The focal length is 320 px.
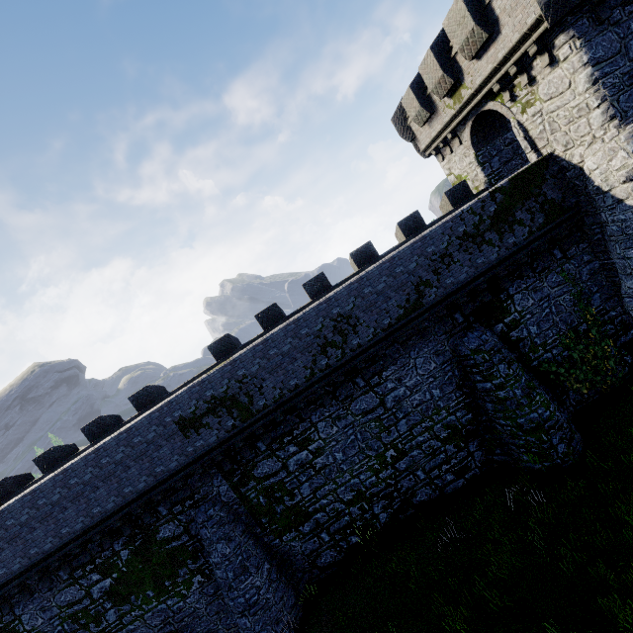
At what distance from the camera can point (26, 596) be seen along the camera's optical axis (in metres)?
13.2

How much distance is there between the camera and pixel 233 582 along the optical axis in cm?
1247

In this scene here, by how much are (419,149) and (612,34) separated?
1017cm

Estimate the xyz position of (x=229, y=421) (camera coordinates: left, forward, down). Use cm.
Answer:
(349, 1277, 425)

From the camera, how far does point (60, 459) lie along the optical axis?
55.1ft

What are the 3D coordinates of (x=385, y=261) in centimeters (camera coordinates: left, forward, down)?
(-274, 1260, -219)

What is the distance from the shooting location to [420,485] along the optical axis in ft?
45.8

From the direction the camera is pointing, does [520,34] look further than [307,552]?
No

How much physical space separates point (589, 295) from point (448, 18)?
41.3ft

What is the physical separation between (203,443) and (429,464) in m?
9.70

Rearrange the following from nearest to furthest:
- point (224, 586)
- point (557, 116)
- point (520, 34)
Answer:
1. point (520, 34)
2. point (557, 116)
3. point (224, 586)

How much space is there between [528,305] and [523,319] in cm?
66

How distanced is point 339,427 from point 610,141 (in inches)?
553

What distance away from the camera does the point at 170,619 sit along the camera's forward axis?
13812 millimetres

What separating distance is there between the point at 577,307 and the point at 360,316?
31.4ft

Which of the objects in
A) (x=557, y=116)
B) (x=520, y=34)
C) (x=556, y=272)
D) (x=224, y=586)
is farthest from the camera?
(x=556, y=272)

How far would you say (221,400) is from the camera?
1268cm

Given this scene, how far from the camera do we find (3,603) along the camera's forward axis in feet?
43.4

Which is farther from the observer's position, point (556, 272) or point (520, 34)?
point (556, 272)

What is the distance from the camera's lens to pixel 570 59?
1027cm

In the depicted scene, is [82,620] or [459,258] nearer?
[459,258]

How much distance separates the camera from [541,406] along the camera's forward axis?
12.2 meters

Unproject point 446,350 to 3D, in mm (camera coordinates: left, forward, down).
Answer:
(-5564, 13539, 1460)
